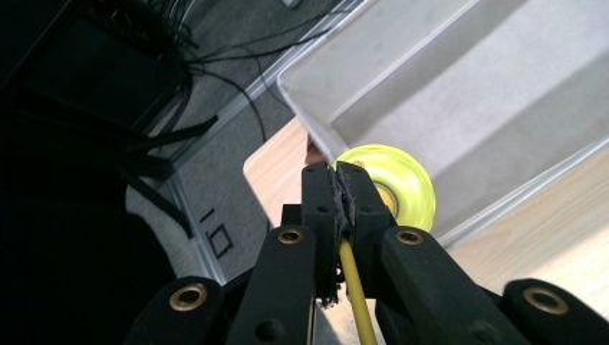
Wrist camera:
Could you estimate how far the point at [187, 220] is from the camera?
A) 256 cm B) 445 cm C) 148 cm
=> C
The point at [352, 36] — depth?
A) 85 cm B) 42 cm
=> B
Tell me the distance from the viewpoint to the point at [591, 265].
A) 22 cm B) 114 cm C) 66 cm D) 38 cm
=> D
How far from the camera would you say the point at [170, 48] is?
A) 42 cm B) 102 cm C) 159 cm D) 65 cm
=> C
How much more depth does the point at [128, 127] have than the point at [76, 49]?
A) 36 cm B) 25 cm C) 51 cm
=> B
